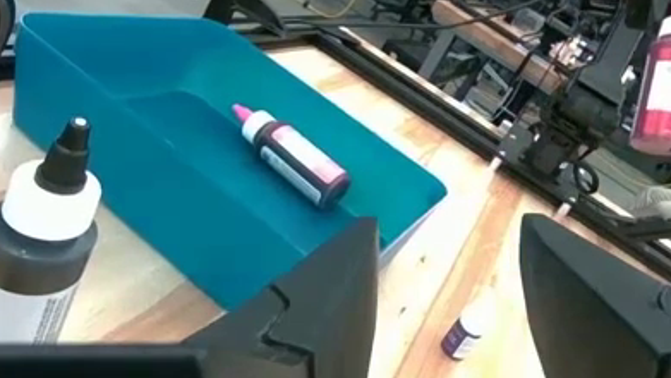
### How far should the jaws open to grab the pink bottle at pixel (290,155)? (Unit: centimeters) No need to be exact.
approx. 3 centimeters

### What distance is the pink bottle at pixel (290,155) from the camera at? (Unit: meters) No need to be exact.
approx. 0.43 meters

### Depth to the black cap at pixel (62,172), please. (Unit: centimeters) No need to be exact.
approx. 18 centimeters

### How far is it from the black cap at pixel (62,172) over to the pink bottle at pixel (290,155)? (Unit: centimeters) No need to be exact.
approx. 26 centimeters

